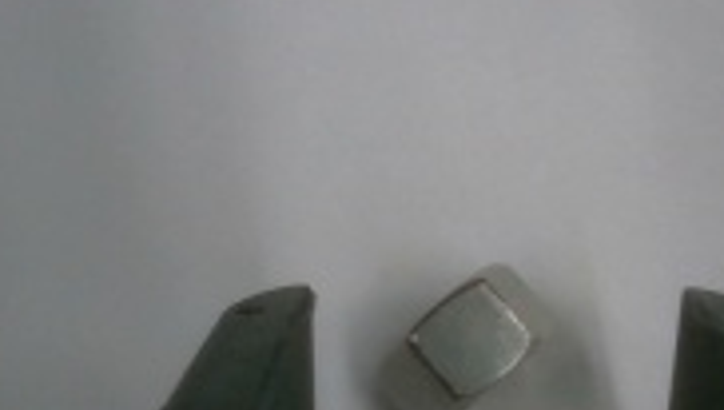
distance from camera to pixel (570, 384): 12.1cm
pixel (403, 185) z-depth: 12.9cm
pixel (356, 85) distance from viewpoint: 13.3cm
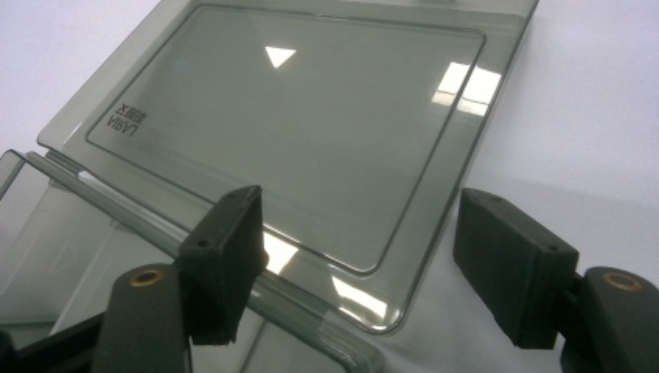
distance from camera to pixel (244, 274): 8.1cm
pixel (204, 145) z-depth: 16.3cm
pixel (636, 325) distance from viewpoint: 5.0cm
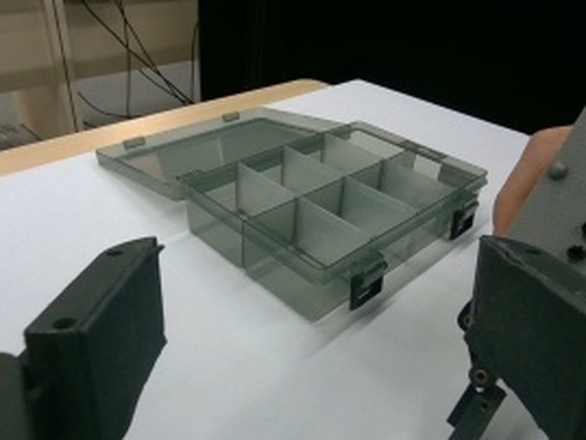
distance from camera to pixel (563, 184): 12.2cm
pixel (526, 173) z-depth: 16.8cm
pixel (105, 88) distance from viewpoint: 228.1cm
